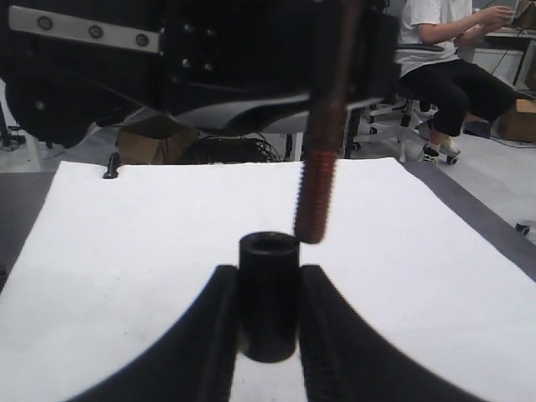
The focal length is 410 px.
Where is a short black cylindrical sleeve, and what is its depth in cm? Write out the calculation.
Pixel: (268, 260)
Edge pixels: (268, 231), (268, 363)
Apparent span = 363 − 231 = 132 px
True span ≈ 3.5 cm
Distance = focal length × true span ÷ apparent span = 410 × 3.5 ÷ 132 = 10.9 cm
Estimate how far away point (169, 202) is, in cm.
60.5
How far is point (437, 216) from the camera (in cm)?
61.3
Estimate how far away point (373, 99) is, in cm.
10.1
